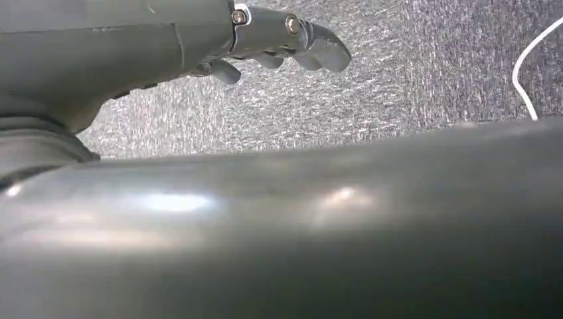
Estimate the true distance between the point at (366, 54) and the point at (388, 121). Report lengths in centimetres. That's roughly 12.6 cm.
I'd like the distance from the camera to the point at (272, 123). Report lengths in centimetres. About 57.9 cm.
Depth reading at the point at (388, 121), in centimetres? The camera is 48.0 cm from the point at (388, 121).
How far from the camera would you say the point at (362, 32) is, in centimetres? Somewhere near 50.4 cm.
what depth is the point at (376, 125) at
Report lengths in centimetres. It's roughly 48.8 cm from the lens.
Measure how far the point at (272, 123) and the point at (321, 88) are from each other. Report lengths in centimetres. About 12.0 cm.
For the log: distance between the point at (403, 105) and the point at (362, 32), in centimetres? approx 15.2 cm
